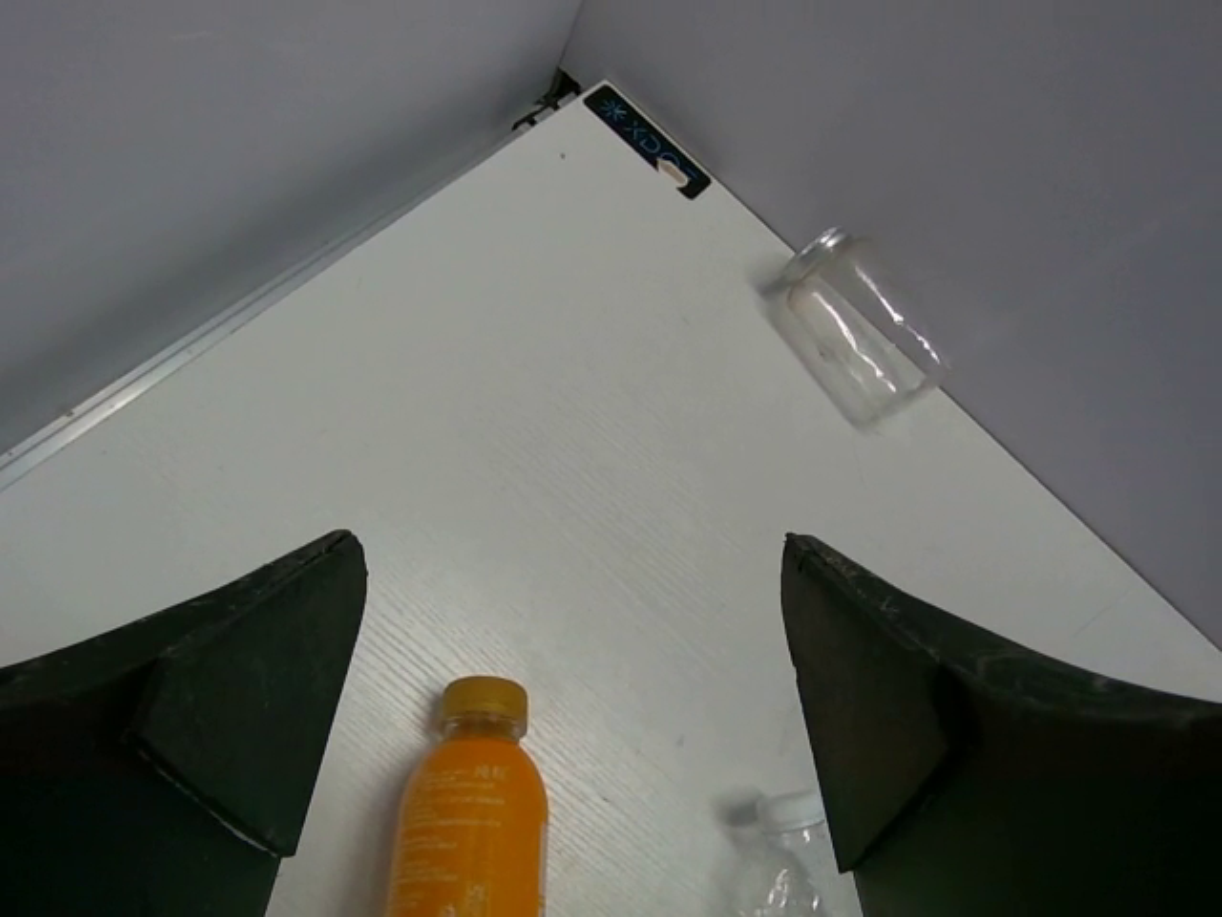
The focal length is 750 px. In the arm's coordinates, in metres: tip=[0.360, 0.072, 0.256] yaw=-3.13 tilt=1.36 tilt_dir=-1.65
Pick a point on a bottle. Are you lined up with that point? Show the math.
Bottle: at (472, 812)
Spot straight below the gripper: (379, 711)
Gap right in the picture ≈ 0.032 m
Gap up in the picture ≈ -0.044 m
Picture right, in the arm's axes = (cos(yaw), sin(yaw)) = (cos(-3.13), sin(-3.13)) = (-1.000, -0.012)
Picture up, in the arm's axes = (-sin(yaw), cos(yaw)) = (0.012, -1.000)
Move = gap right × picture right + gap up × picture up = 0.032 × (-1.000, -0.012) + (-0.044) × (0.012, -1.000) = (-0.033, 0.044) m
Target = tip + move = (0.360, 0.072) + (-0.033, 0.044) = (0.327, 0.116) m
Distance to move = √((-0.033)² + 0.044²) = 0.055 m
Lined up (within 0.02 m)? 0.055 ≥ 0.02, so no
